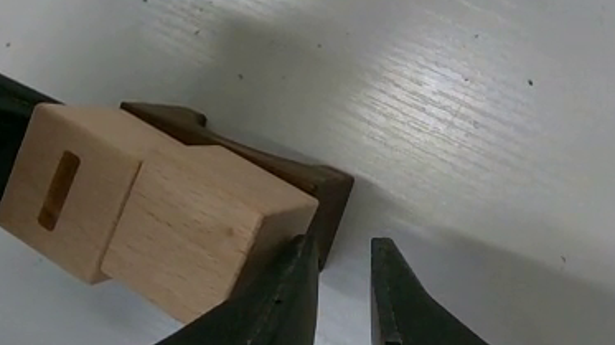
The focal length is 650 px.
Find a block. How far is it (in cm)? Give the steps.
Location: (79, 157)
Edges: (37, 250), (118, 110)
Apparent size = sqrt((118 - 37)^2 + (250 - 110)^2) = 162 px
Actual size ≈ 3.6 cm
Distance = focal length * actual size / apparent size = 650 * 3.6 / 162 = 14.4 cm
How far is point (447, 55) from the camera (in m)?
0.173
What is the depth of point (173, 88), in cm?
19.8
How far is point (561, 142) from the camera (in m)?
0.165
